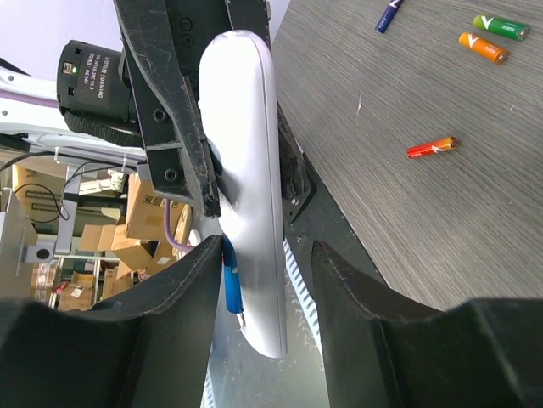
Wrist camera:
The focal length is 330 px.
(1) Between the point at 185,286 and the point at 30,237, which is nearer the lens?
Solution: The point at 185,286 is nearer.
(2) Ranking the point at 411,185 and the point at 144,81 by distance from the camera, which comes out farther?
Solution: The point at 411,185.
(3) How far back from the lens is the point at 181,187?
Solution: The camera is 16.2 cm from the point at 181,187.
